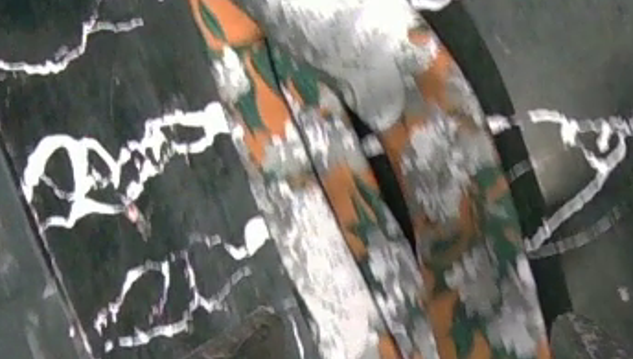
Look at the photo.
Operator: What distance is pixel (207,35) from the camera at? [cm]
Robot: 22.4 cm
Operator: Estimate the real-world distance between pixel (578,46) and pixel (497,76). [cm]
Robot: 2.1 cm
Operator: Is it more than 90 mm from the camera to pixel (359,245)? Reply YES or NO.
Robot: YES
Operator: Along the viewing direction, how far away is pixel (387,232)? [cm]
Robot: 20.3 cm
